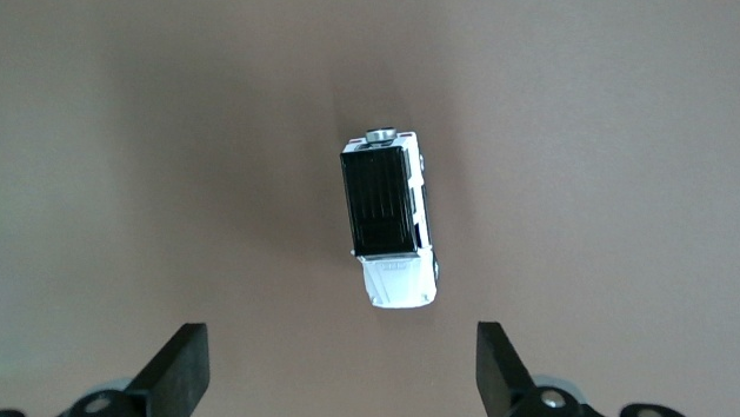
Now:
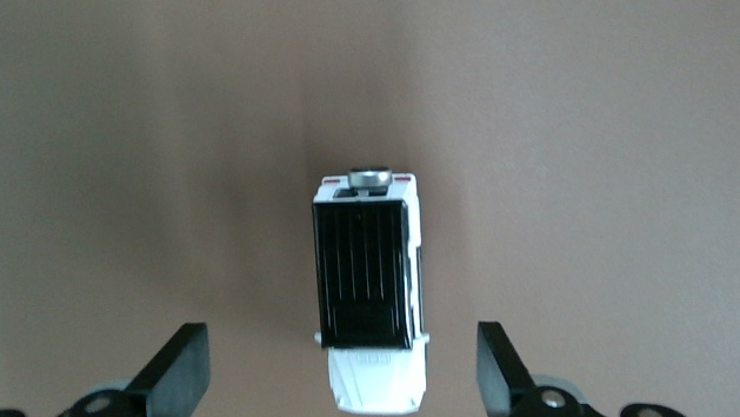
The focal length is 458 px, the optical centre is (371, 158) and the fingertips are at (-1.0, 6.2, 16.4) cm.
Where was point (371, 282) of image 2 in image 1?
[384, 205]
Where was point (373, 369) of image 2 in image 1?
[394, 273]
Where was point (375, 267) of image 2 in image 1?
[386, 195]
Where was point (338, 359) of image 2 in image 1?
[369, 267]
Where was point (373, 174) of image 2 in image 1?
[382, 132]
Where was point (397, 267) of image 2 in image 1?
[401, 194]
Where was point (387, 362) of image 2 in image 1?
[404, 267]
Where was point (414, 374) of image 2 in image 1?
[425, 275]
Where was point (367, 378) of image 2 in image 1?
[391, 281]
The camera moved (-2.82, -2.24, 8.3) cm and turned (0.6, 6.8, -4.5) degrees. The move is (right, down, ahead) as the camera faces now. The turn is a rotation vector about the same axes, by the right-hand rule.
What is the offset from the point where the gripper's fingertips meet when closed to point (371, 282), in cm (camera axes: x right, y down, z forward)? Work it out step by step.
Same point in image 1: (384, 205)
Lens distortion: small
Corrected for the turn = (384, 205) rotated by (-0.6, -6.8, 4.5) degrees = (326, 209)
Disparity in y = 209 - 282 = -73 px
Pixels from centre = 209 - 158 = 51 px
Depth = (focal length * move down - pixels from centre * move ahead) / disparity = (458 * (-2.24) - 51 * 8.3) / (-73) = (-1025.92 - 423.3) / (-73) = -1449.22 / (-73) = 19.9 cm
Right of the camera = (x - centre x) * depth / focal length = (371 - 371) * 19.9 / 458 = 0.0 cm
Down from the camera = (y - centre y) * depth / focal length = (282 - 158) * 19.9 / 458 = 5.4 cm
From the fingertips = (right, down, depth) - fingertips = (0.0, 5.4, 19.9) - (-1.0, 6.2, 16.4) = (1.0, -0.8, 3.5) cm
If I closed now, would that point be between the fingertips? no
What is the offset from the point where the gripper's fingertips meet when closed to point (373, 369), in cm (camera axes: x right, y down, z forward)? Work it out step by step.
Same point in image 1: (394, 273)
Lens distortion: small
Corrected for the turn = (394, 273) rotated by (-0.6, -6.8, 4.5) degrees = (330, 278)
Disparity in y = 278 - 369 = -91 px
Pixels from centre = 278 - 158 = 120 px
Depth = (focal length * move down - pixels from centre * move ahead) / disparity = (458 * (-2.24) - 120 * 8.3) / (-91) = (-1025.92 - 996) / (-91) = -2021.92 / (-91) = 22.2 cm
Right of the camera = (x - centre x) * depth / focal length = (373 - 371) * 22.2 / 458 = 0.1 cm
Down from the camera = (y - centre y) * depth / focal length = (369 - 158) * 22.2 / 458 = 10.2 cm
From the fingertips = (right, down, depth) - fingertips = (0.1, 10.2, 22.2) - (-1.0, 6.2, 16.4) = (1.1, 4.0, 5.8) cm
If I closed now, would that point be between the fingertips? no
